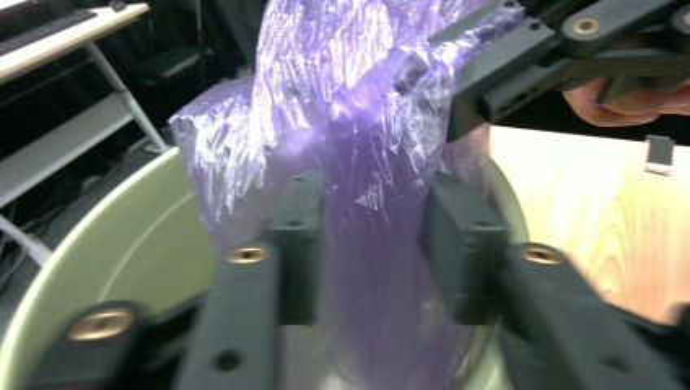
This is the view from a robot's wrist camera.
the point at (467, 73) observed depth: 8 centimeters
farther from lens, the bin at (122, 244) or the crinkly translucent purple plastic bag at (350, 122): the bin
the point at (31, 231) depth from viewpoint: 167 centimeters
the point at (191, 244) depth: 24 centimeters
